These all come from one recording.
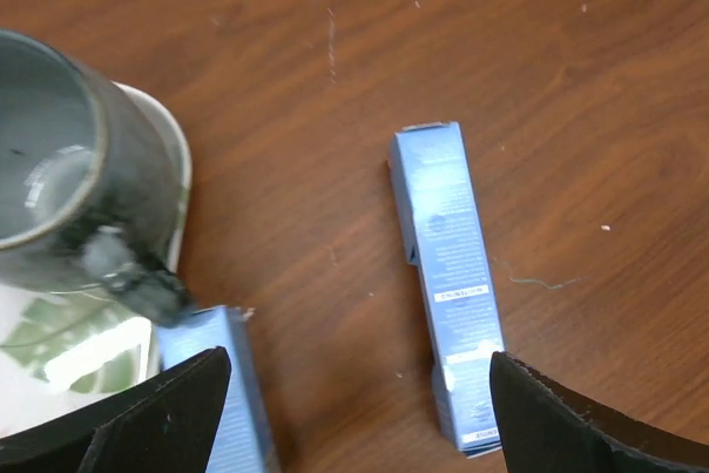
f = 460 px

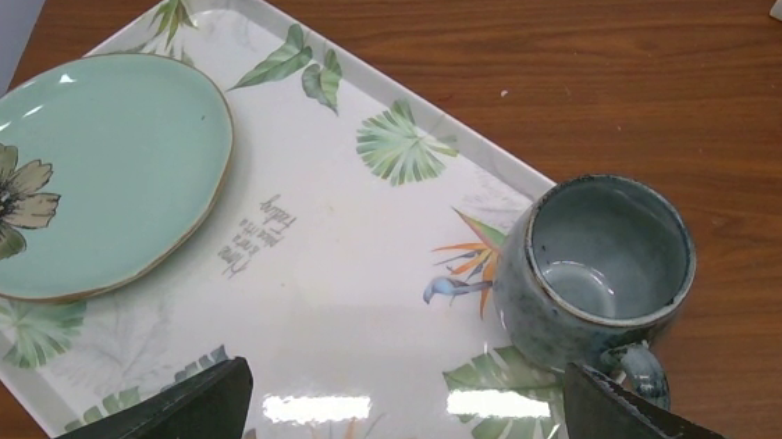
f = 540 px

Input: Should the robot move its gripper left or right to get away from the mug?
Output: left
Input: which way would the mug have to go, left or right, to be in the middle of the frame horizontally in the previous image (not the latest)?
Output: right
